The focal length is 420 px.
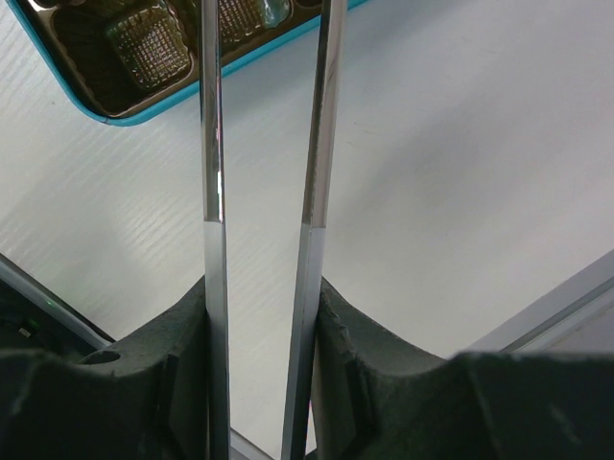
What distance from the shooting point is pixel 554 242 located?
0.265 metres

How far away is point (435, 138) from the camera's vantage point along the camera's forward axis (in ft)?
0.759

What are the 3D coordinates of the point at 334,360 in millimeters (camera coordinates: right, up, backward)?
(6, -28, -89)

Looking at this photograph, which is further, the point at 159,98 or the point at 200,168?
the point at 200,168

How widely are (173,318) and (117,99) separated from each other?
0.389ft

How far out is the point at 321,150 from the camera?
3.94 inches

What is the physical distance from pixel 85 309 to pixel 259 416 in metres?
0.143

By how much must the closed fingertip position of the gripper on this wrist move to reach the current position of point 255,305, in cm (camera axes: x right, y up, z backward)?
(-1.7, -3.0, -11.1)

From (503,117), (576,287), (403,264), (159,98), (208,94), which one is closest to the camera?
(208,94)

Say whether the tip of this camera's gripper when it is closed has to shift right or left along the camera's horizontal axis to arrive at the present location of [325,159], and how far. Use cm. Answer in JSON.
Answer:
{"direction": "right", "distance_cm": 2.0}

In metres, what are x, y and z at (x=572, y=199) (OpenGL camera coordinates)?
(0.153, 0.018, -0.255)

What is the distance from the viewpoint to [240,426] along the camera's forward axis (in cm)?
29.8

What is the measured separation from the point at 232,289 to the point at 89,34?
155 millimetres

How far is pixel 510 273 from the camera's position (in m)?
0.270

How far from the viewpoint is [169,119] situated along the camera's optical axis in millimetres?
212

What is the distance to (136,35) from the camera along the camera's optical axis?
7.51 inches

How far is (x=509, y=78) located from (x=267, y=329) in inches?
7.80

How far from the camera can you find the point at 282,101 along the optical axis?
0.214m

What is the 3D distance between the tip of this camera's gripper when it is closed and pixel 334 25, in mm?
86

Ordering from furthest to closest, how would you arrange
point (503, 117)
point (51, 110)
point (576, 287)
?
point (576, 287) → point (503, 117) → point (51, 110)

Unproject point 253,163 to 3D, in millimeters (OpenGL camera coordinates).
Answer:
(-29, 36, -225)

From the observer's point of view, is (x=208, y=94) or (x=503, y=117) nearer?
(x=208, y=94)

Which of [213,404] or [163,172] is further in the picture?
[163,172]

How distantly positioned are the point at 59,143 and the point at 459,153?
0.712 feet

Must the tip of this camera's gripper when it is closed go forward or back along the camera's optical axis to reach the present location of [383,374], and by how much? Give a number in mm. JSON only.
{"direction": "back", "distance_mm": 91}

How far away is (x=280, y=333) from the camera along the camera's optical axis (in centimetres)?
27.0

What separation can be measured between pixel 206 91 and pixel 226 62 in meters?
0.069
